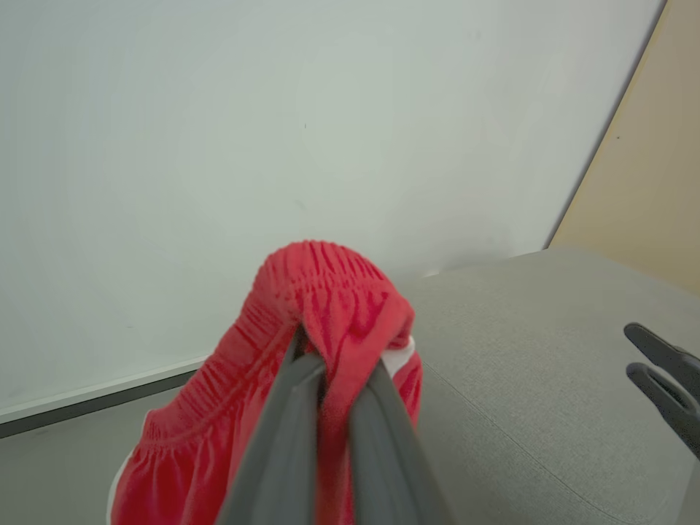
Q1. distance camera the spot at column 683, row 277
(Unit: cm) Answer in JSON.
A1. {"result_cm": 130.0}

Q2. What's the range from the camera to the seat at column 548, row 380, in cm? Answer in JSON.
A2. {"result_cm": 54.6}

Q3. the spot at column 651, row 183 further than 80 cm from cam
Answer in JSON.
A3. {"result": true}

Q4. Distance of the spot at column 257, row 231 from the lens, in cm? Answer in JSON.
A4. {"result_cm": 74.5}

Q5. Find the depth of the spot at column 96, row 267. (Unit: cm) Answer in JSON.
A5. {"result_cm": 57.3}

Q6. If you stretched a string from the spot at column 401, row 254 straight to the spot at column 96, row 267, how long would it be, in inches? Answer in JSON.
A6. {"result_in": 31.0}

